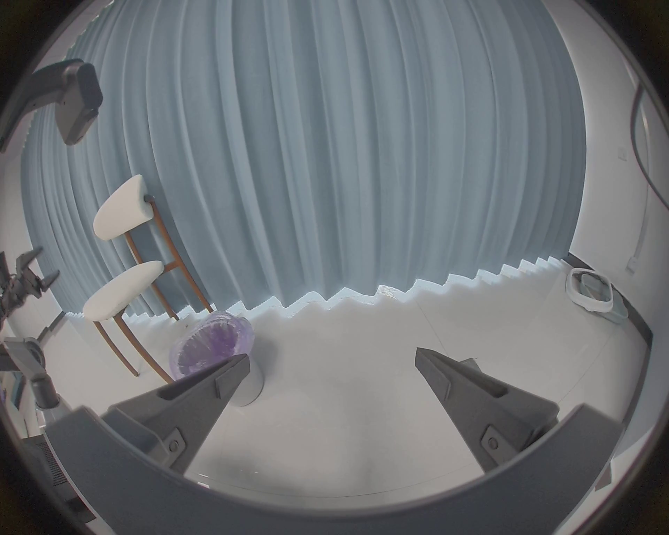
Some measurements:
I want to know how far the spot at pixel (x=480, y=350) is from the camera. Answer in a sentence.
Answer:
The camera is 544 millimeters from the spot at pixel (x=480, y=350).
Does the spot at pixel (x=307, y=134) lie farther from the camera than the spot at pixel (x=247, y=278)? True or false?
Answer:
false
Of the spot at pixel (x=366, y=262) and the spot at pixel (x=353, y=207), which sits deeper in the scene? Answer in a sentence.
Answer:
My answer is the spot at pixel (x=366, y=262).
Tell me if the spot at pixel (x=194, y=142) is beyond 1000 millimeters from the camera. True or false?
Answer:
false
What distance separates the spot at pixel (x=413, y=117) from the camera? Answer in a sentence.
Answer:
It's roughly 506 millimeters from the lens.
